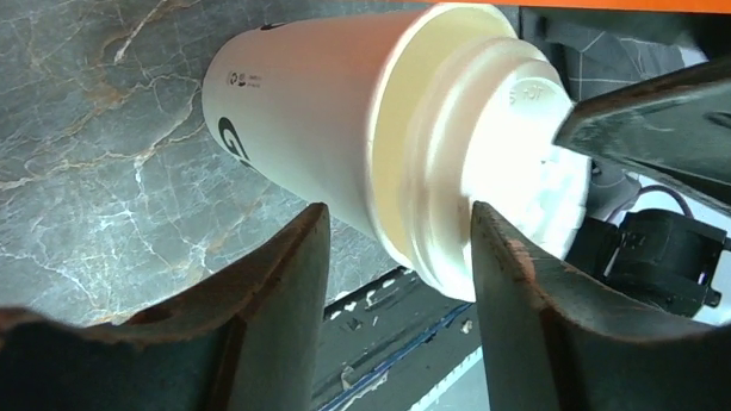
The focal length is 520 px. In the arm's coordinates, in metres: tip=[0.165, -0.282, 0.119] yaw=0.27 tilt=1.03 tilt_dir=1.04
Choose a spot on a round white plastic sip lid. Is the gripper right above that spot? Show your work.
Round white plastic sip lid: at (483, 156)
Spot straight below the gripper: (398, 215)
Error right in the image ≈ 0.014 m
Error up in the image ≈ 0.018 m
Image right, in the arm's axes = (cos(yaw), sin(yaw)) = (cos(0.27), sin(0.27)) = (0.964, 0.267)
Image up, in the arm's axes = (-sin(yaw), cos(yaw)) = (-0.267, 0.964)
Move = error right * image right + error up * image up = 0.014 * (0.964, 0.267) + 0.018 * (-0.267, 0.964) = (0.009, 0.021) m
Target = tip + move = (0.165, -0.282) + (0.009, 0.021) = (0.174, -0.261) m
Length of the move = sqrt(0.009^2 + 0.021^2) = 0.023 m
Lined up (within 0.02 m)? 0.023 >= 0.02, so no
